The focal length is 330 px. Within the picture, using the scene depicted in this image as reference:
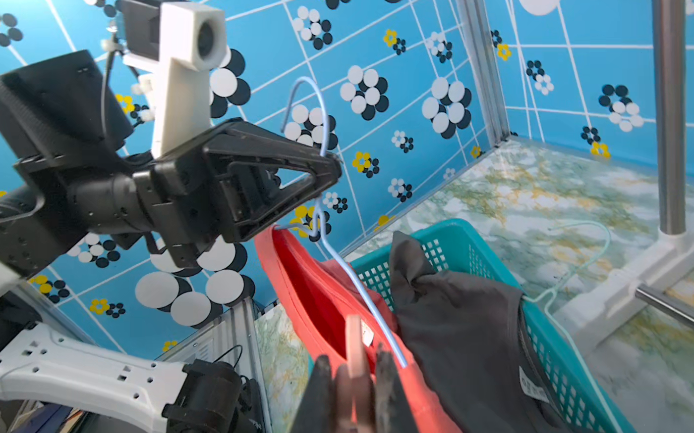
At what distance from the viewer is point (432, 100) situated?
2.554 ft

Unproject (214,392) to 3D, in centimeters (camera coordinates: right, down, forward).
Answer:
(-16.1, 19.7, 41.9)

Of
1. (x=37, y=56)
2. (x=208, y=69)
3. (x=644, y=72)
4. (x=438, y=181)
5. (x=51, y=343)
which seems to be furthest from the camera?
(x=438, y=181)

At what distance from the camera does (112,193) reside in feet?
0.768

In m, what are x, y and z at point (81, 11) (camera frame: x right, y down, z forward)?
(-0.416, -0.301, 0.483)

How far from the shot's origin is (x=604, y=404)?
0.911ft

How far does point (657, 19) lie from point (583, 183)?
1.141ft

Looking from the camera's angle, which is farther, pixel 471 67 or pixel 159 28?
pixel 471 67

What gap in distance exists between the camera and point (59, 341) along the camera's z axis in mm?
400

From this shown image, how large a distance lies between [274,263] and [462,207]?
50.7cm

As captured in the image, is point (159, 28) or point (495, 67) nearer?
point (159, 28)

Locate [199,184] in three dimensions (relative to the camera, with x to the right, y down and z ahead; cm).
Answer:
(-9.0, -1.9, 20.0)

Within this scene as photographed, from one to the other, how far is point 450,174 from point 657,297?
523 millimetres

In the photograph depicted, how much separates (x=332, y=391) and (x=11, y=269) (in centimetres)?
33.8

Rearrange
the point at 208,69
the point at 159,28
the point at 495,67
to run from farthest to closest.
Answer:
the point at 495,67, the point at 208,69, the point at 159,28

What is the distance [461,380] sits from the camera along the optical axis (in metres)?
0.369

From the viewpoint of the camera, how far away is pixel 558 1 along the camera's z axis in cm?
56.3

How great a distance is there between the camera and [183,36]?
174 millimetres

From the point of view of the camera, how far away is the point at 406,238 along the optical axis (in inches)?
19.71

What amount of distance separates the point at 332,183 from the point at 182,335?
70.2 centimetres

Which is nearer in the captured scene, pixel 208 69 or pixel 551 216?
pixel 208 69

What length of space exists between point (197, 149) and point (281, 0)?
515 mm

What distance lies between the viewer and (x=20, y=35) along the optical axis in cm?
46.7
